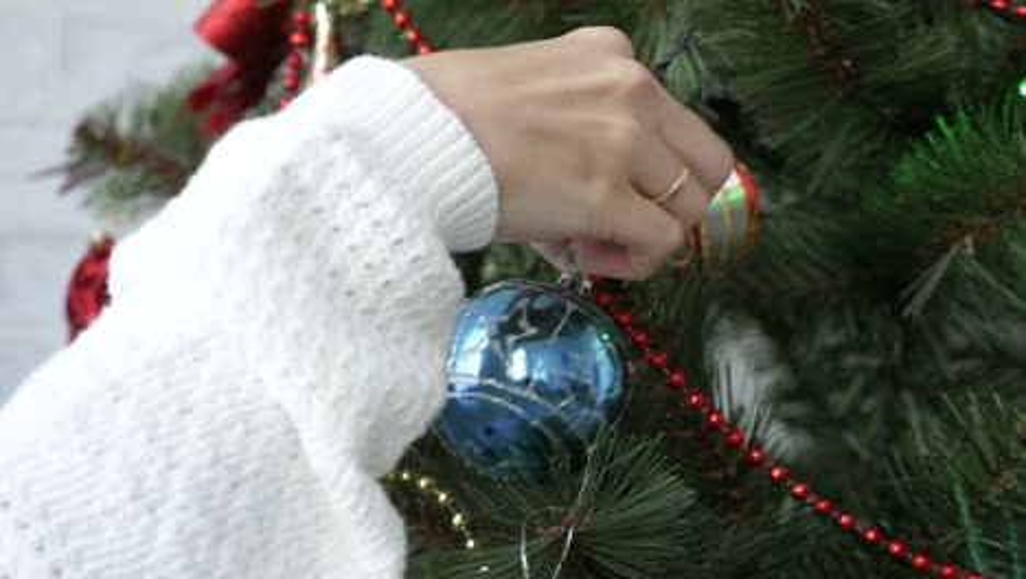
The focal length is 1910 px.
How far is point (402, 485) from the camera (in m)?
0.799
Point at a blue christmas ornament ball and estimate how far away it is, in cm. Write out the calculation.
Position in the image: (531, 380)
Opposite edges: (483, 472), (573, 292)
Size in the image = √((573 − 483)² + (472 − 292)²) = 201 px
Real size ≈ 8.0 cm
Distance from the camera = focal length × real size ÷ size in the image = 1910 × 8.0 ÷ 201 = 76.0 cm
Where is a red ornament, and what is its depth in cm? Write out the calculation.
Position in the image: (88, 286)
Opposite edges: (71, 341), (104, 235)
Size in the image = √((104 − 71)² + (341 − 235)²) = 111 px
Real size ≈ 6.6 cm
Distance from the camera = focal length × real size ÷ size in the image = 1910 × 6.6 ÷ 111 = 113.6 cm
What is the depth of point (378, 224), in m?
0.656
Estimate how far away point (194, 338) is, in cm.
64.4
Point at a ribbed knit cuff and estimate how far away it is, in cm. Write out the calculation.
Position in the image: (408, 143)
Opposite edges: (332, 73), (496, 224)
Size in the image = √((496 − 332)² + (224 − 73)²) = 223 px
Real size ≈ 8.0 cm
Distance from the camera = focal length × real size ÷ size in the image = 1910 × 8.0 ÷ 223 = 68.5 cm
